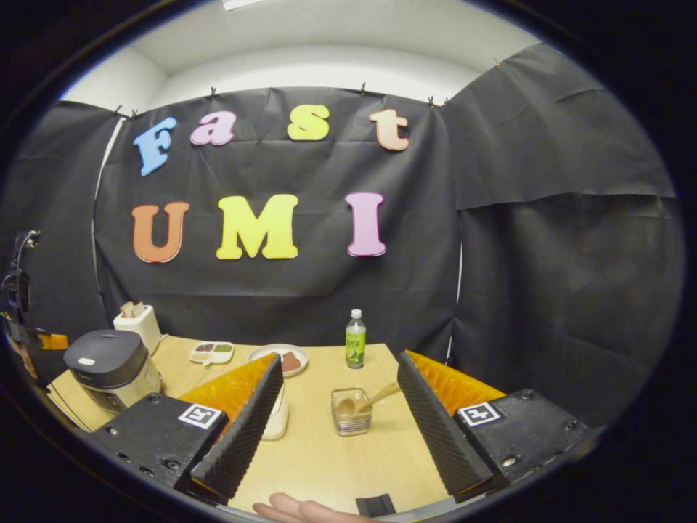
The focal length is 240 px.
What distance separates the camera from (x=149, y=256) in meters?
0.753

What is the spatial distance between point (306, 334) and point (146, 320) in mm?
673

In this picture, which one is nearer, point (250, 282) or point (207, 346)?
point (207, 346)

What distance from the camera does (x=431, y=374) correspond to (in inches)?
4.36

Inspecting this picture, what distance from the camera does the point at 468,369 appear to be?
0.887m

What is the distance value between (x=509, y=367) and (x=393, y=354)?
21.67 inches

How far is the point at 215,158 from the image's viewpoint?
81.0 centimetres

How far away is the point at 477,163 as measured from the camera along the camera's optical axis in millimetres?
797

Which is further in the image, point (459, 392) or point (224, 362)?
point (224, 362)

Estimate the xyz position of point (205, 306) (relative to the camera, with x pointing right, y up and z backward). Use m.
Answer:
(-0.607, -0.218, -0.843)

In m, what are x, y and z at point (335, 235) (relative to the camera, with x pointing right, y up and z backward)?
(-0.054, 0.119, -0.948)

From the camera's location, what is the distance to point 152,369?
34.7 centimetres

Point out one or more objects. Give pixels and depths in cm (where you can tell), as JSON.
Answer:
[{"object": "chopstick holder", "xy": [350, 414], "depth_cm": 36.4}, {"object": "rice cooker", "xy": [107, 367]}]

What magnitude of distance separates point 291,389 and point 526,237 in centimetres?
92.3

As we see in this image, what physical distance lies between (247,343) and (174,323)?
0.361 meters

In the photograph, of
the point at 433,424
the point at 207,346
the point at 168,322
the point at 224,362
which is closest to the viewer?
the point at 433,424

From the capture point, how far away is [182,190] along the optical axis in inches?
31.14

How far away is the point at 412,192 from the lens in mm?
976
